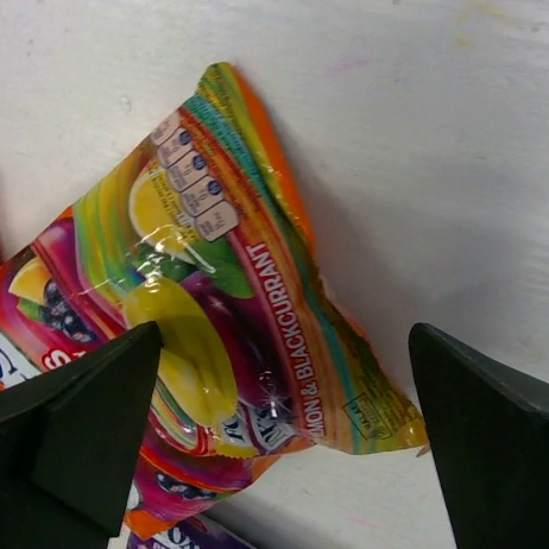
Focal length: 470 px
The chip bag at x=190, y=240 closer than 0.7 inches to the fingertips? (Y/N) N
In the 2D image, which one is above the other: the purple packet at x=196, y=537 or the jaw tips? the jaw tips
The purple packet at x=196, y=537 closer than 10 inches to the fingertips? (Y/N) Y
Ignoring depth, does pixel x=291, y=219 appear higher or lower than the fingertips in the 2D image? higher
